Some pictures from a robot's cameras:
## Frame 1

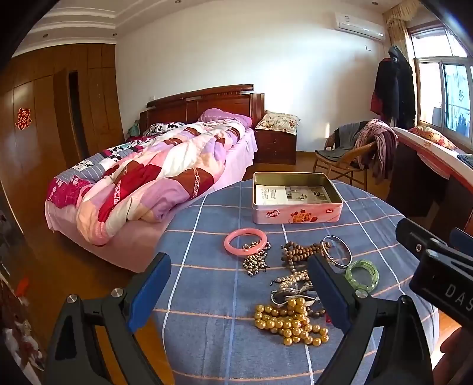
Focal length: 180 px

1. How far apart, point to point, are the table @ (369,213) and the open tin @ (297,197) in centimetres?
approx. 19.7cm
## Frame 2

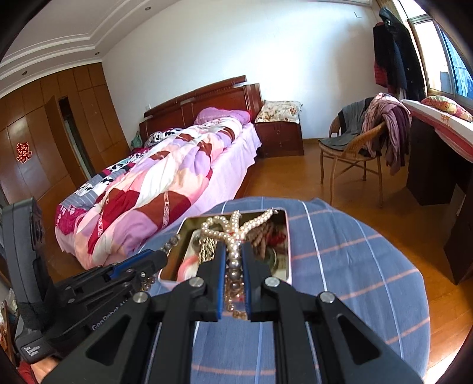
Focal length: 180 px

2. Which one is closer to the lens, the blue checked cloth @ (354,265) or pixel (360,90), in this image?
the blue checked cloth @ (354,265)
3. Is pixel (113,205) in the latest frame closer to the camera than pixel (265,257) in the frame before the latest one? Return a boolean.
false
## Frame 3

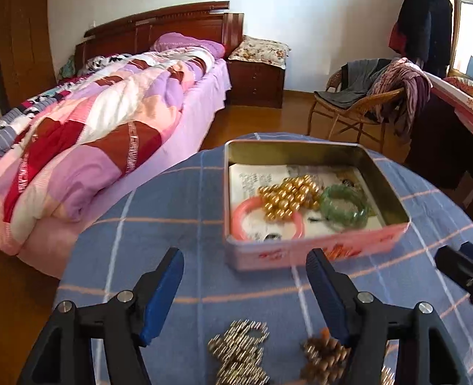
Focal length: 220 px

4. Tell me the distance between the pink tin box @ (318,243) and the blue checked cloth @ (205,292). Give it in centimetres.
approx. 11.0cm
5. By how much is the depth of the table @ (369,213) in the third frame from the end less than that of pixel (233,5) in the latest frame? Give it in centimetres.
130.8cm
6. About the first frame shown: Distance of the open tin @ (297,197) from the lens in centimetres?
approx. 45.2cm
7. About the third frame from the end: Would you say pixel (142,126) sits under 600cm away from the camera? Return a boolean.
true
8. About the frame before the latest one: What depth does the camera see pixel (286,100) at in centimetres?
approx. 189.3cm
